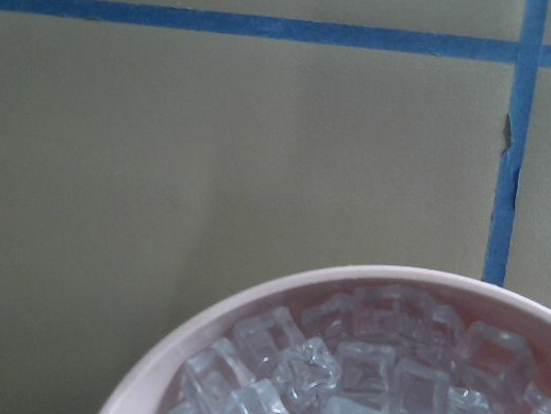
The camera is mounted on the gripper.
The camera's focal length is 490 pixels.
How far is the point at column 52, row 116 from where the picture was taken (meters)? The depth is 0.260 meters.
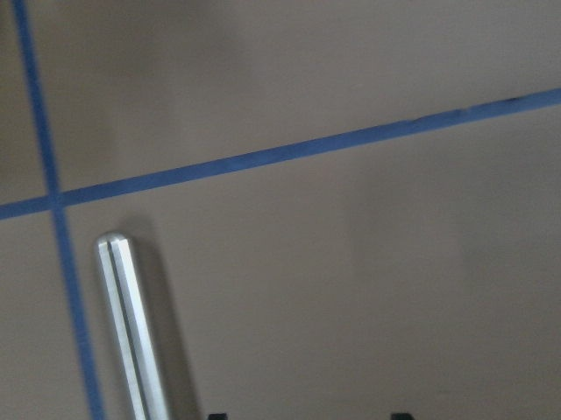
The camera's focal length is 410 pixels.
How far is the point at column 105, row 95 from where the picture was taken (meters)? The depth is 0.269 meters.
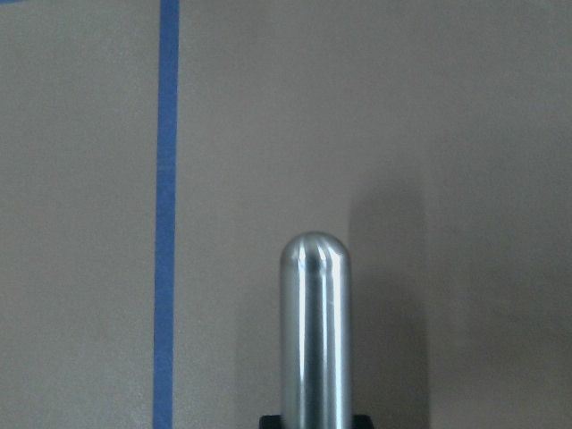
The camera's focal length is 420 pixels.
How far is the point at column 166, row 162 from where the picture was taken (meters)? The depth is 0.193 meters.
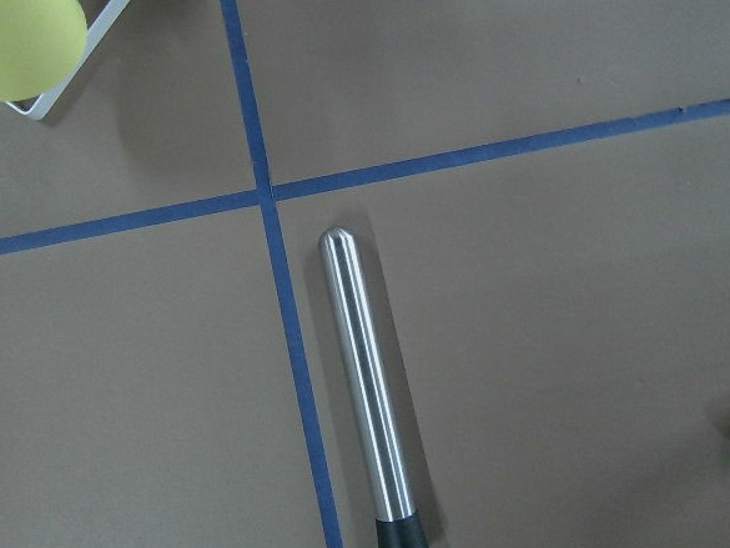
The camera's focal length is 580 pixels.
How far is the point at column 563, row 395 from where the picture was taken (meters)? The depth is 0.361 meters.
